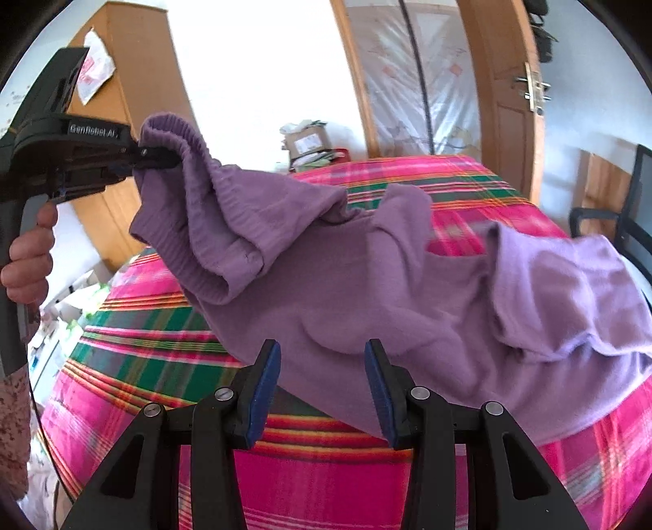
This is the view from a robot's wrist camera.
Q1. depth check: point x=365, y=152 vs point x=309, y=471, which is farther
Format: JSON
A1. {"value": "point x=365, y=152"}

Q2. depth check: point x=444, y=164 vs point x=503, y=252, which is farther
Format: JSON
A2. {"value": "point x=444, y=164"}

Q3. depth check: point x=297, y=449 vs point x=187, y=426, which is farther
Format: JSON
A3. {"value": "point x=297, y=449"}

Q4. please estimate depth for point x=380, y=382
(in millimetres) Format: JSON
A4. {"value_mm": 85}

Q5. Distance of point x=444, y=164 relative to point x=309, y=471? (in millimetres) Format: JSON
A5. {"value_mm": 559}

